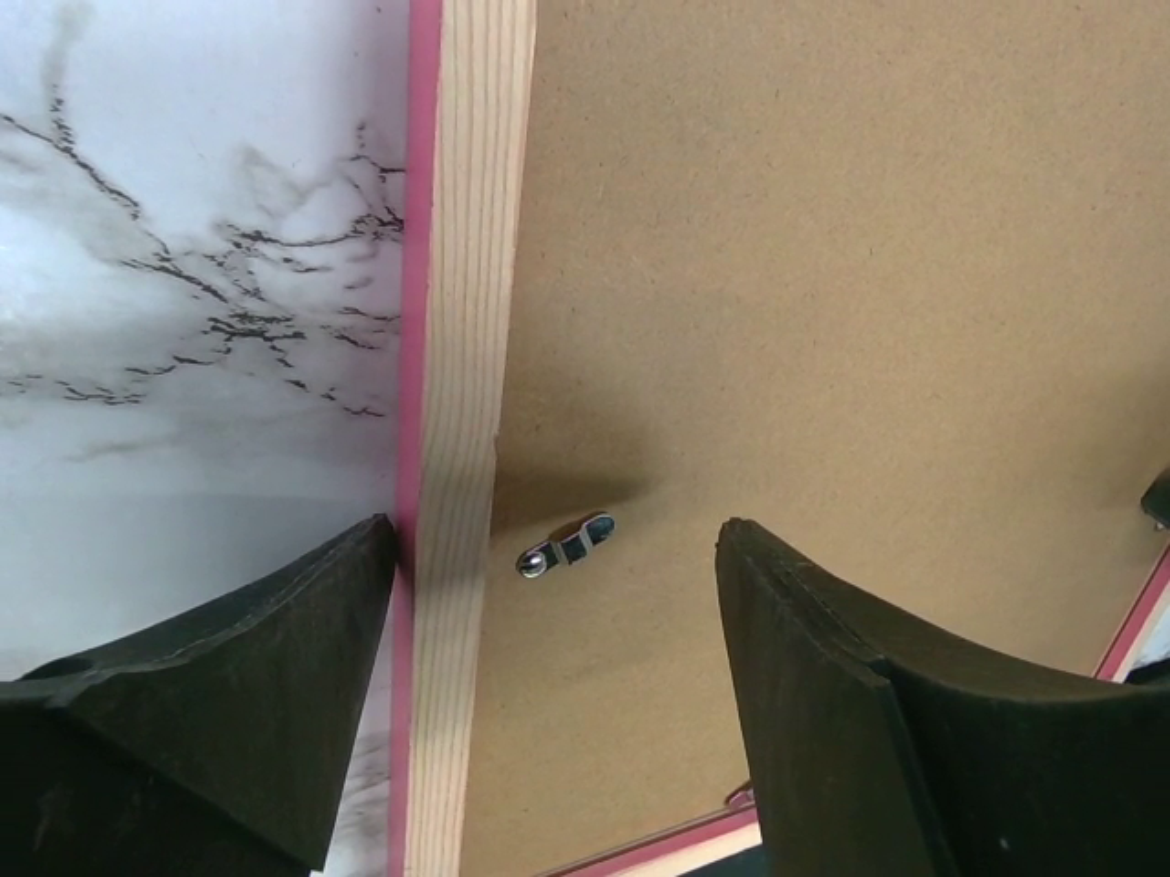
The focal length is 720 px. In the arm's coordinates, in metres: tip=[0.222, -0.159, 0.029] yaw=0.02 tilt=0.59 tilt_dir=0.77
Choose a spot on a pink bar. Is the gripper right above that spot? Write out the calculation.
Pink bar: pixel (415, 366)
Where the gripper would land: (532, 503)
Error right in the picture ≈ -0.023 m
Error up in the picture ≈ 0.039 m
Picture right, in the arm's axes = (cos(yaw), sin(yaw)) = (cos(0.02), sin(0.02)) = (1.000, 0.020)
Picture up, in the arm's axes = (-sin(yaw), cos(yaw)) = (-0.020, 1.000)
Move = error right × picture right + error up × picture up = -0.023 × (1.000, 0.020) + 0.039 × (-0.020, 1.000) = (-0.024, 0.039) m
Target = tip + move = (0.222, -0.159) + (-0.024, 0.039) = (0.198, -0.120) m
Distance to move = √((-0.024)² + 0.039²) = 0.046 m
Lined up (within 0.02 m)? 0.046 ≥ 0.02, so no
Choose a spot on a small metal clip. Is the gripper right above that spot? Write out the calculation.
Small metal clip: pixel (571, 543)
Where the gripper would land: (532, 503)
Error right in the picture ≈ 0.009 m
Error up in the picture ≈ -0.012 m
Picture right, in the arm's axes = (cos(yaw), sin(yaw)) = (cos(0.02), sin(0.02)) = (1.000, 0.020)
Picture up, in the arm's axes = (-sin(yaw), cos(yaw)) = (-0.020, 1.000)
Move = error right × picture right + error up × picture up = 0.009 × (1.000, 0.020) + (-0.012) × (-0.020, 1.000) = (0.009, -0.012) m
Target = tip + move = (0.222, -0.159) + (0.009, -0.012) = (0.231, -0.171) m
Distance to move = √(0.009² + (-0.012)²) = 0.015 m
Lined up (within 0.02 m)? 0.015 < 0.02, so yes
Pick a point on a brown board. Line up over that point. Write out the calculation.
Brown board: pixel (843, 296)
Where the gripper would land: (532, 503)
Error right in the picture ≈ 0.081 m
Error up in the picture ≈ 0.038 m
Picture right, in the arm's axes = (cos(yaw), sin(yaw)) = (cos(0.02), sin(0.02)) = (1.000, 0.020)
Picture up, in the arm's axes = (-sin(yaw), cos(yaw)) = (-0.020, 1.000)
Move = error right × picture right + error up × picture up = 0.081 × (1.000, 0.020) + 0.038 × (-0.020, 1.000) = (0.080, 0.040) m
Target = tip + move = (0.222, -0.159) + (0.080, 0.040) = (0.302, -0.119) m
Distance to move = √(0.080² + 0.040²) = 0.089 m
Already lined up (within 0.02 m)? 0.089 ≥ 0.02, so no
